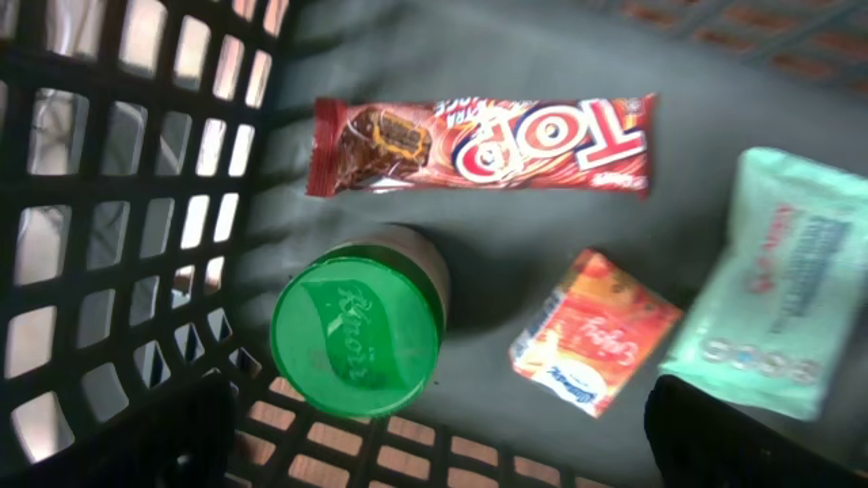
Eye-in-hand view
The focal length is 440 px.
Input: To slide the orange snack packet at <601, 326> horizontally in the image until it touches the red snack packet at <465, 143>, which way does the orange snack packet at <601, 326> move, left or right?
A. right B. left
Output: B
Input: Viewing this photo on a small screen that starts at the top and scrolls down, which of the red snack packet at <465, 143> or the pale teal plastic wipes packet at <761, 340> comes into view first?
A. the red snack packet B. the pale teal plastic wipes packet
Output: A
Input: If the photo were cut along a vertical line running between the orange snack packet at <601, 326> and the red snack packet at <465, 143>, which piece would hold the red snack packet at <465, 143>, the left or right one?
A. right B. left
Output: B
